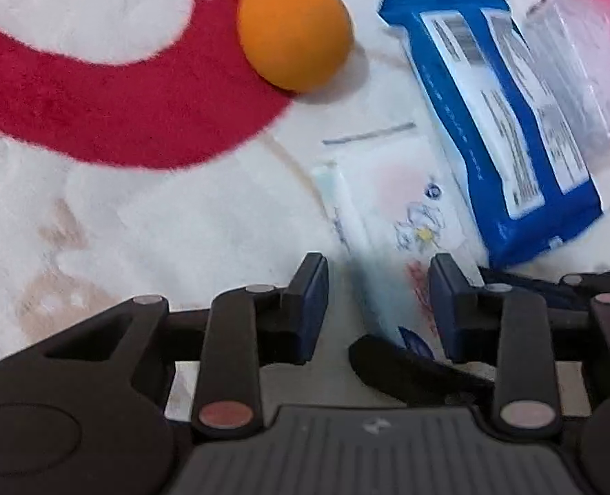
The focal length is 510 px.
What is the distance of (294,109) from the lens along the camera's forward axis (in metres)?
0.181

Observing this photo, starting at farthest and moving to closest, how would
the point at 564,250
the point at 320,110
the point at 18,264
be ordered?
the point at 564,250
the point at 320,110
the point at 18,264

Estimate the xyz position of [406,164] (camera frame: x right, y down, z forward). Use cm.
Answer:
(3.4, -2.8, 16.8)

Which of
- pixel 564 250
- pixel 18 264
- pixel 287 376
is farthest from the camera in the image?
pixel 564 250

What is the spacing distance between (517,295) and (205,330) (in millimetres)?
61

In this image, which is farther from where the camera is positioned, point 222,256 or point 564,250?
point 564,250

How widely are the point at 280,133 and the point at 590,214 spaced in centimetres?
14.3

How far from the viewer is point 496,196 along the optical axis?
181mm

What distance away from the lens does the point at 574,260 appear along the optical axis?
0.207m

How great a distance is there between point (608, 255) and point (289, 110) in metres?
0.163

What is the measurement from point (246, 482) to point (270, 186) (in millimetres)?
125

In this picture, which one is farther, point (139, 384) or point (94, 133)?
point (94, 133)

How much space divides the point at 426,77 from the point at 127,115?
0.116 m

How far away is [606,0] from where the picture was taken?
256 millimetres

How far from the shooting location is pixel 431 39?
18.4 cm

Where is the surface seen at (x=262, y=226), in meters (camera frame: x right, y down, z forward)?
(-0.014, -0.006, 0.166)

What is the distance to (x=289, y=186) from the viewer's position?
173 mm

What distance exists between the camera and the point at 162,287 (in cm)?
15.0

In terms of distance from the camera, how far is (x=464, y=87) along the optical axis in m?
0.182

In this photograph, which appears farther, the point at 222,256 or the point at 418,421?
the point at 222,256

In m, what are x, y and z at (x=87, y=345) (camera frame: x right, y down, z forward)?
(-0.041, 0.020, 0.091)

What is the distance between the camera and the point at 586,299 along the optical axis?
5.97 inches

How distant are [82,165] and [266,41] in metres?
0.073
